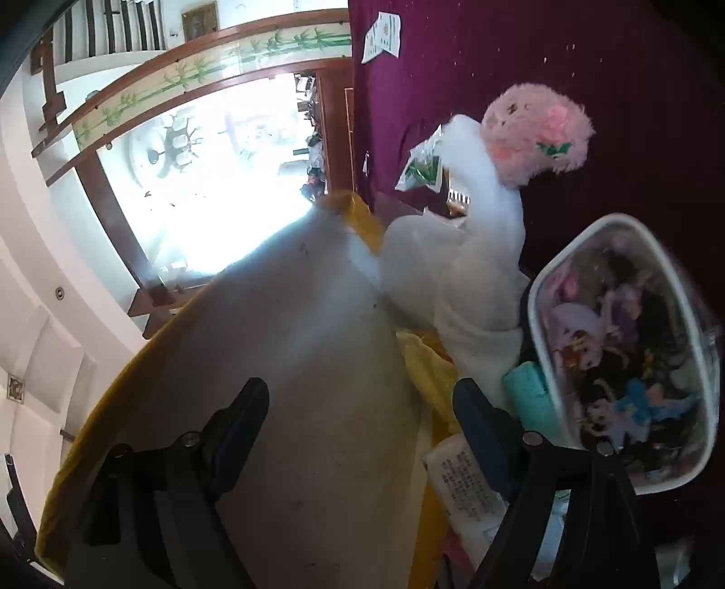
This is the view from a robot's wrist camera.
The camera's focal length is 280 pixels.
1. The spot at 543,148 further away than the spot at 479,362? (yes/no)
No
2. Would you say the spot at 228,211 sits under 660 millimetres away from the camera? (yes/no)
No
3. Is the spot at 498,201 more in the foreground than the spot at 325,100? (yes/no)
Yes
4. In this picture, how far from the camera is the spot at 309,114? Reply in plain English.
I'd say 1059 millimetres.
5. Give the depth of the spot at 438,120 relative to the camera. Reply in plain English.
I'd estimate 222 millimetres.
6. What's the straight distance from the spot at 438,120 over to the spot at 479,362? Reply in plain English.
Looks like 231 millimetres.
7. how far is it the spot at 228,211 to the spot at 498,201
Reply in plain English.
They're about 1700 millimetres apart.
